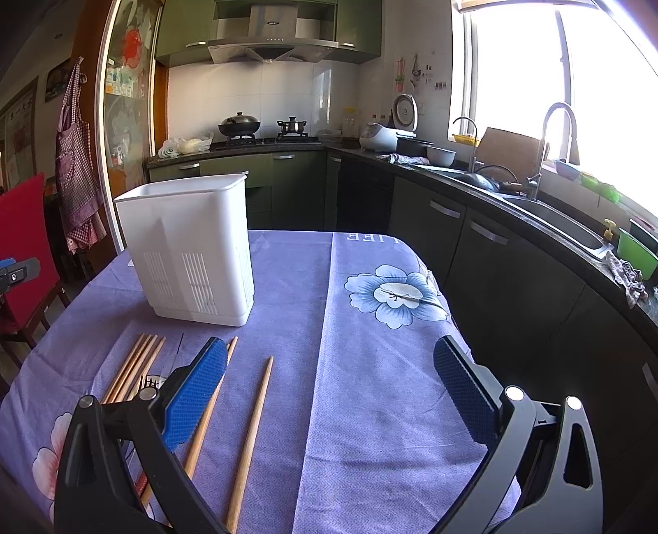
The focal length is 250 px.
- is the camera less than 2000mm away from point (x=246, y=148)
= Yes
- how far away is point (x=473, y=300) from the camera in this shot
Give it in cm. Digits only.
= 64.6
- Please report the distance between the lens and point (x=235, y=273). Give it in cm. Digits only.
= 23.2
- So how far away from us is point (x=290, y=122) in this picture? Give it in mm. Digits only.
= 1683
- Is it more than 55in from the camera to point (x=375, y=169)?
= No
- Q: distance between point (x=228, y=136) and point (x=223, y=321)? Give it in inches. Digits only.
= 71.9
